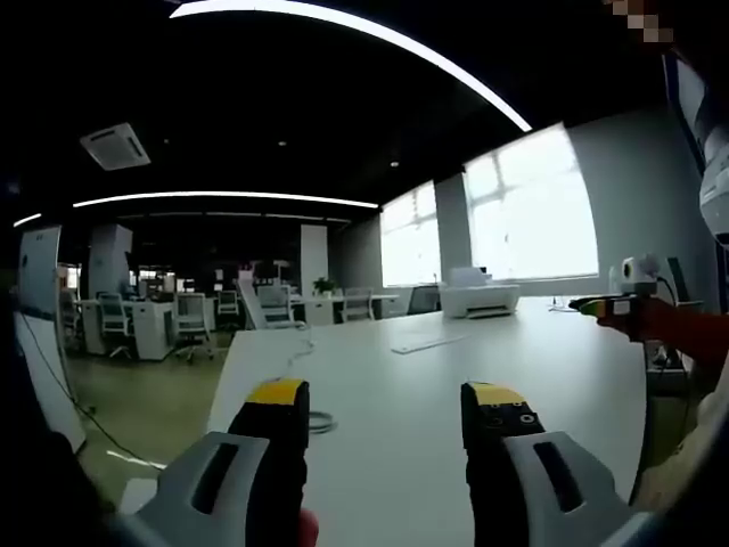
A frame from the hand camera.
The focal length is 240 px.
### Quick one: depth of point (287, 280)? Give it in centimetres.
532.7 cm

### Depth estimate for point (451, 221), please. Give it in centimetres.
347.7 cm

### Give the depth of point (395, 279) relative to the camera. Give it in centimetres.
478.4 cm

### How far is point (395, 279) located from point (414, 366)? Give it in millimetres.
4276 mm

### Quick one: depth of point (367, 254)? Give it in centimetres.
554.3 cm

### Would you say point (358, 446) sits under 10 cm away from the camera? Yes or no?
no

